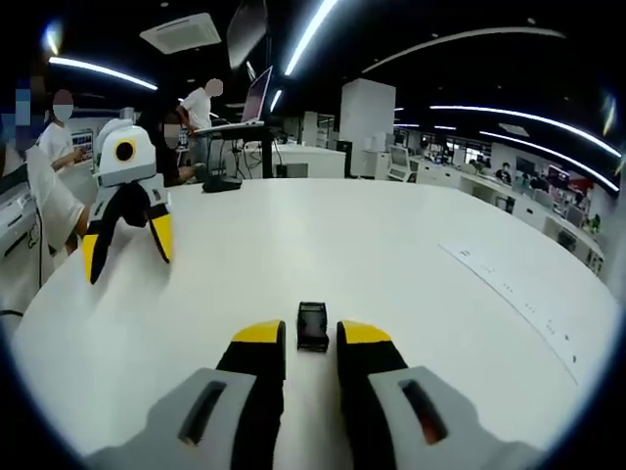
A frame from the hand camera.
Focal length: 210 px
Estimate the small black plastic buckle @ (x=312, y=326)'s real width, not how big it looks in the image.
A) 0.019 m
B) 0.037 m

A) 0.019 m

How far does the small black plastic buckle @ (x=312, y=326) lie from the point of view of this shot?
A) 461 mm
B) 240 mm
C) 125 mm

C) 125 mm

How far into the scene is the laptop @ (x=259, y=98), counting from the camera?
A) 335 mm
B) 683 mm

B) 683 mm

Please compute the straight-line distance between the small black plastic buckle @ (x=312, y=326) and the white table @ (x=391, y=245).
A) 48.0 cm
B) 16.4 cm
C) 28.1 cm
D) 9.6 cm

B) 16.4 cm

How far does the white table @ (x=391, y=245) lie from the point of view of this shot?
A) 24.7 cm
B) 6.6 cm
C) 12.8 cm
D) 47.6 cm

A) 24.7 cm

